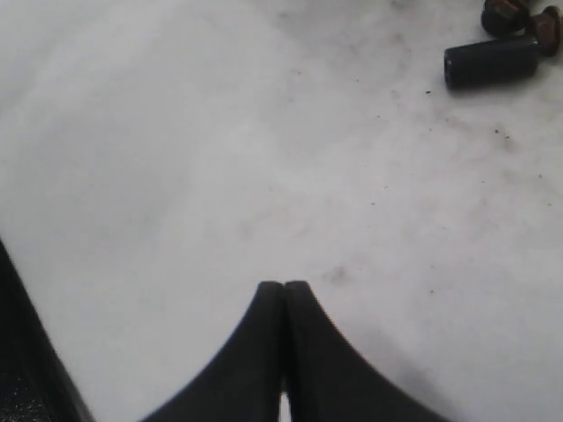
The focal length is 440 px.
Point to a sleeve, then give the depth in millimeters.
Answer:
(491,62), 181 millimeters

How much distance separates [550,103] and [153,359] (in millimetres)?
204

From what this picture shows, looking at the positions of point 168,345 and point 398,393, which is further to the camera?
point 168,345

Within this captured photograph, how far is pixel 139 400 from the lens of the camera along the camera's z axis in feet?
0.646

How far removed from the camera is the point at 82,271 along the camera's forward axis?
0.224m

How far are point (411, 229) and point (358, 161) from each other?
39mm

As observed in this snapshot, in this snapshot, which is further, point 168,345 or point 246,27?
point 246,27

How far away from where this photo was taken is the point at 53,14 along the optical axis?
28.6 centimetres

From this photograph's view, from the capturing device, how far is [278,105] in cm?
22.0

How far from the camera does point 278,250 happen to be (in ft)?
0.652

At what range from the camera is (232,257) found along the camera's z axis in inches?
8.02

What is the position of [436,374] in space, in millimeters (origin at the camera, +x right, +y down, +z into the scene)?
(58, 61, 168)

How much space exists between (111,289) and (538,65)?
221 mm

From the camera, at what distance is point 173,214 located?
21.9cm

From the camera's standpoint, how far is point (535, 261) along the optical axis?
0.170 metres

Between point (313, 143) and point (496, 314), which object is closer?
point (496, 314)

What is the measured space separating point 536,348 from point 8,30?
0.351 metres

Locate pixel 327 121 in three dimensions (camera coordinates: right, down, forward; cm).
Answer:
(2.2, -4.3, 21.0)
